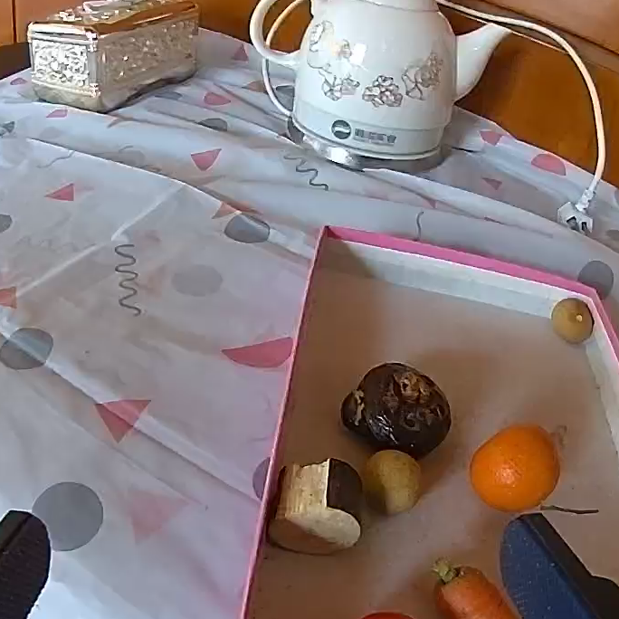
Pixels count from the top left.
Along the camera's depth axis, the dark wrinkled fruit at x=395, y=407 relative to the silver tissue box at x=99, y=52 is closer.
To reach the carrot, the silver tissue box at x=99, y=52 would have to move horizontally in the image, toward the right.
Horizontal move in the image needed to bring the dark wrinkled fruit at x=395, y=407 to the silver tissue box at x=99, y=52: left.
